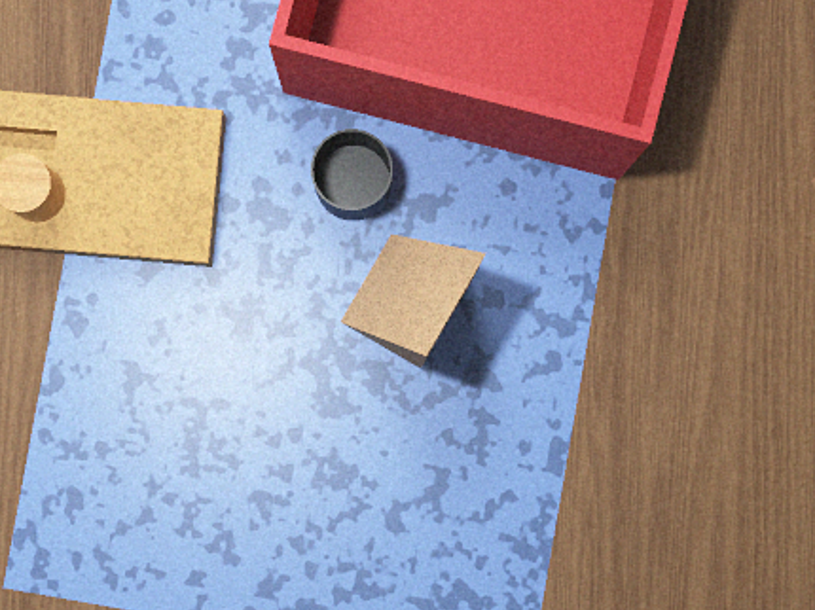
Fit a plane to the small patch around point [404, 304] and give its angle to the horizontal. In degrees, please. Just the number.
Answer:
62
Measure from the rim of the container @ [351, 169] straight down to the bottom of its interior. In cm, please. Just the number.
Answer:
2.6
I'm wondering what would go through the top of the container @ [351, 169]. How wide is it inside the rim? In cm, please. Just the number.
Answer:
3.7
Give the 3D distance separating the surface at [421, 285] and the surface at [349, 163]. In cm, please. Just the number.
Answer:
9.1
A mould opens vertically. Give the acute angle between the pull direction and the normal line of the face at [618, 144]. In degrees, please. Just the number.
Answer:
89
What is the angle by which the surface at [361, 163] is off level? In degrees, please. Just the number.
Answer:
0
